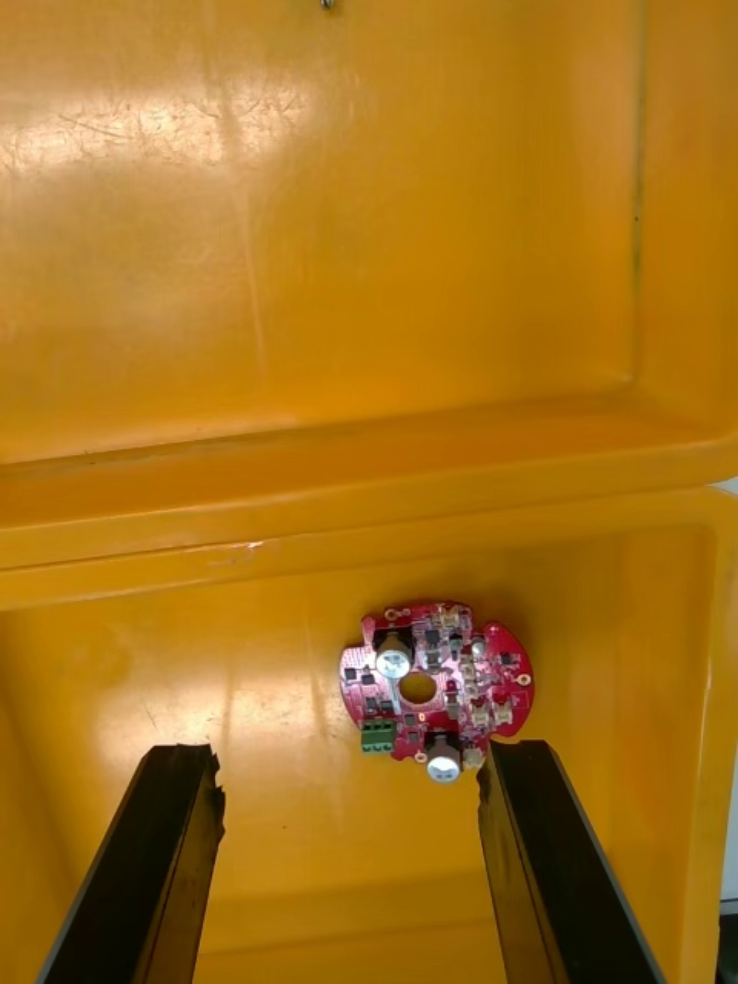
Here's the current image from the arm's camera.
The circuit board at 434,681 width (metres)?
0.091 metres
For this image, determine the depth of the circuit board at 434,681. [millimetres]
288 millimetres
